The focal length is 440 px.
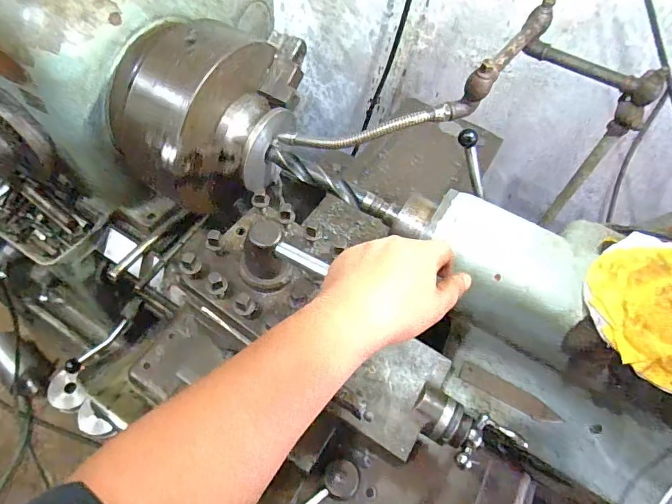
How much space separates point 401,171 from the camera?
31.44 inches

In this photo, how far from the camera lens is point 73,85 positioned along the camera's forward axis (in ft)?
1.784

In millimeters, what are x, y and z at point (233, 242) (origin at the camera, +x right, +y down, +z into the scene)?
(-119, -11, 500)

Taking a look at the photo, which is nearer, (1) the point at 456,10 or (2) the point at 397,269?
(2) the point at 397,269

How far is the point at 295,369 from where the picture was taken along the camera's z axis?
316 mm

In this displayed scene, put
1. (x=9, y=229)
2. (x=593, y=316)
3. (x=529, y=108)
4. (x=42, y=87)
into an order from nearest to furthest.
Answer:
(x=593, y=316) < (x=42, y=87) < (x=9, y=229) < (x=529, y=108)

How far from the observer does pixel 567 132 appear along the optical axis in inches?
41.02

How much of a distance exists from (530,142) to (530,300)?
29.06 inches

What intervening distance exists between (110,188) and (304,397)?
0.568m

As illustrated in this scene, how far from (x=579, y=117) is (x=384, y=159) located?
0.510 metres

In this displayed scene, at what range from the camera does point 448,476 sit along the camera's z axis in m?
0.586

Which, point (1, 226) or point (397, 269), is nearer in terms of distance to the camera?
point (397, 269)

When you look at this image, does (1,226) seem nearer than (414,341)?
No

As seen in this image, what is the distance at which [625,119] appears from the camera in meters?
0.598

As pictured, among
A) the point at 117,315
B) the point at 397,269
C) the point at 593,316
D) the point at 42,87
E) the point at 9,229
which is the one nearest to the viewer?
the point at 397,269

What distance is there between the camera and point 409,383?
1.745 feet

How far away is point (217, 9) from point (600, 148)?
1.996ft

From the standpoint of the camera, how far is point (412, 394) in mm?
525

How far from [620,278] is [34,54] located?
2.339ft

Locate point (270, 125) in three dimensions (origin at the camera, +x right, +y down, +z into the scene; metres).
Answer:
(-0.090, -0.174, 0.598)

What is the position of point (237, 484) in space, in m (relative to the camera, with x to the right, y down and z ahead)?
(-0.068, 0.159, 0.299)

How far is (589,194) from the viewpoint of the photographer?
3.617ft

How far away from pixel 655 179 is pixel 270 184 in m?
0.855
